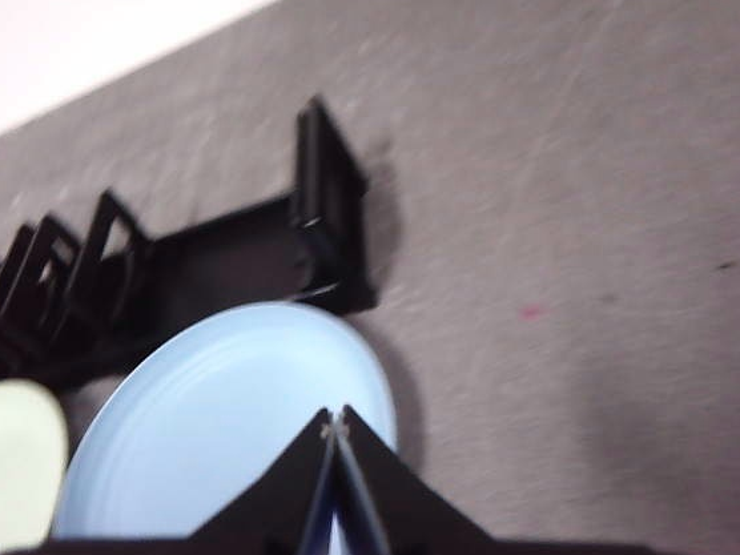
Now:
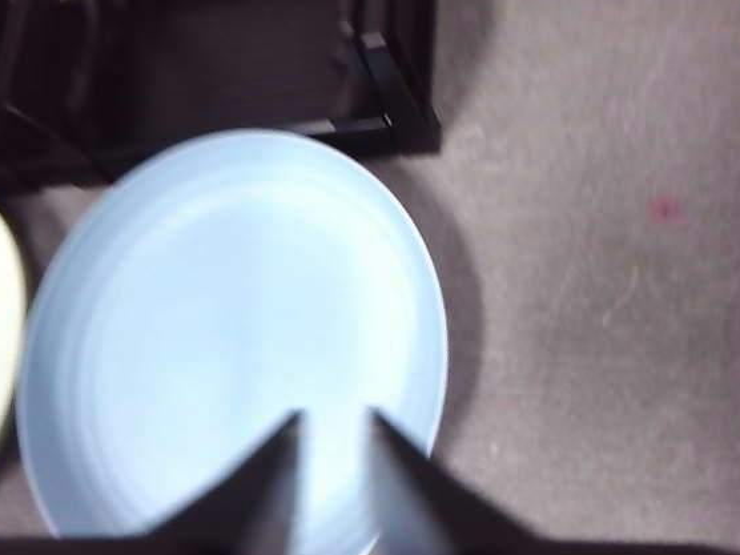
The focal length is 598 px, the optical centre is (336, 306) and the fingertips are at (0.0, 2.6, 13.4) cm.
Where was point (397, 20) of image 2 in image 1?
[327, 214]
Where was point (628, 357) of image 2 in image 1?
[526, 410]
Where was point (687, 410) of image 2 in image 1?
[574, 440]
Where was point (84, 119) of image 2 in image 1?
[120, 329]
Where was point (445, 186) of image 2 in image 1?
[383, 326]
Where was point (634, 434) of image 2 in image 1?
[540, 464]
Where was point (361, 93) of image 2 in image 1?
[315, 271]
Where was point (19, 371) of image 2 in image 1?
[56, 512]
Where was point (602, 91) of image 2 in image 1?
[475, 252]
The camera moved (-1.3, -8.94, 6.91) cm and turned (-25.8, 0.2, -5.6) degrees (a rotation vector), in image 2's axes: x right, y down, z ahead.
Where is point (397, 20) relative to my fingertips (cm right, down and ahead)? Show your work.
Same point in image 1: (327, 214)
Lens distortion: small
Corrected for the turn = (327, 214) rotated by (25.8, -0.2, 5.6) degrees = (349, -106)
Shift in y = -106 - 20 = -126 px
Pixels from centre = -106 - 306 = -412 px
Depth = (focal length * move down - pixels from centre * move ahead) / shift = (598 * (-8.94) - (-412) * 6.91) / (-126) = (-5346.12 - (-2846.92)) / (-126) = -2499.2 / (-126) = 19.8 cm
Right of the camera = (x - centre x) * depth / focal length = (397 - 336) * 19.8 / 598 = 2.0 cm
Down from the camera = (y - centre y) * depth / focal length = (20 - 306) * 19.8 / 598 = -9.5 cm
Offset = (right, down, depth) - fingertips = (2.0, -9.5, 19.8) - (0.0, 2.6, 13.4) = (2.0, -12.1, 6.4) cm
Between the fingers? no
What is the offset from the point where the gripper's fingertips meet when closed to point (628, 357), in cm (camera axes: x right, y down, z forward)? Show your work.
Same point in image 1: (526, 410)
Lens distortion: small
Corrected for the turn = (526, 410) rotated by (25.8, -0.2, 5.6) degrees = (529, 155)
Shift in y = 155 - 357 = -202 px
Pixels from centre = 155 - 306 = -151 px
Depth = (focal length * move down - pixels from centre * move ahead) / shift = (598 * (-8.94) - (-151) * 6.91) / (-202) = (-5346.12 - (-1043.41)) / (-202) = -4302.71 / (-202) = 21.3 cm
Right of the camera = (x - centre x) * depth / focal length = (628 - 336) * 21.3 / 598 = 10.4 cm
Down from the camera = (y - centre y) * depth / focal length = (357 - 306) * 21.3 / 598 = 1.8 cm
Offset = (right, down, depth) - fingertips = (10.4, 1.8, 21.3) - (0.0, 2.6, 13.4) = (10.4, -0.8, 7.9) cm
Between the fingers? no
